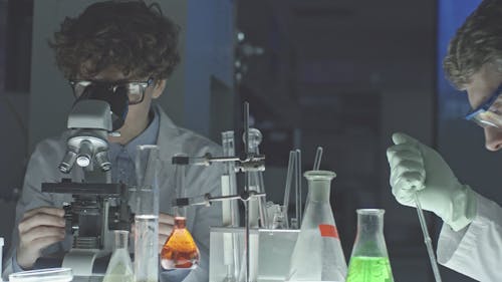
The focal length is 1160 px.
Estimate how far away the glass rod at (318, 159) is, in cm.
175.0
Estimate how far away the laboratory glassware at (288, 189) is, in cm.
179.8
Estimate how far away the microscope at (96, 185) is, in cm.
164.5
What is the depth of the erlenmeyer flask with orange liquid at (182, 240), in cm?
165.2
